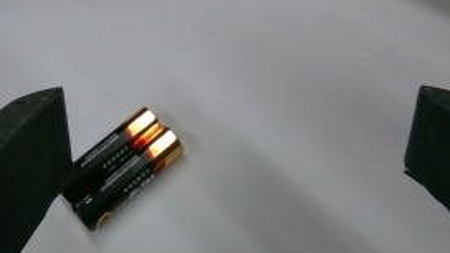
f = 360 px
To grasp the battery located at (136, 174), what opening width is needed? I need it in cm.
about 1.2 cm
The battery located at (136, 174) — how long is it? I need it in cm.
about 5.0 cm
Checking: how far is the battery located at (136, 174) from my camera right now? I need it in cm.
about 14.8 cm
